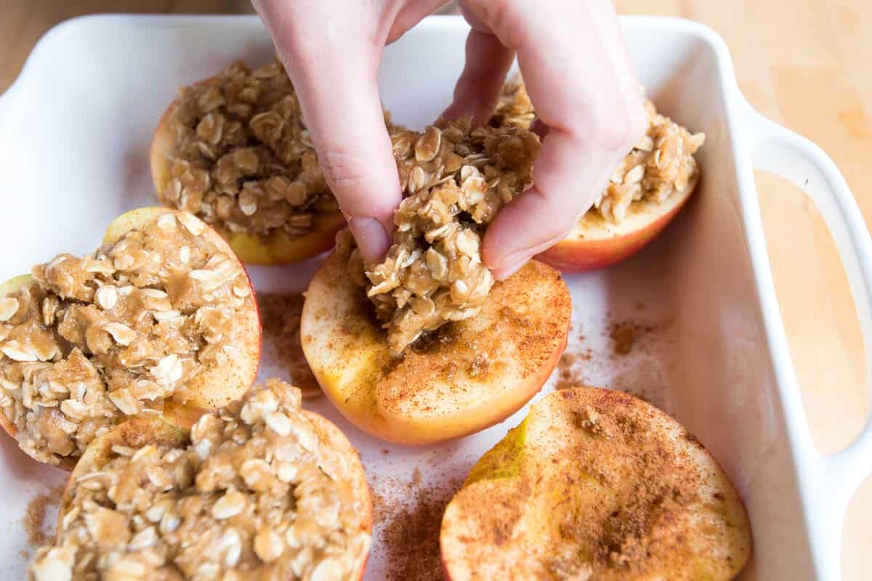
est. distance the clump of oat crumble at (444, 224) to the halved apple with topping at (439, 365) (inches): 1.7
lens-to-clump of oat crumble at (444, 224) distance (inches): 11.6
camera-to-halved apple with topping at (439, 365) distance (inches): 12.4
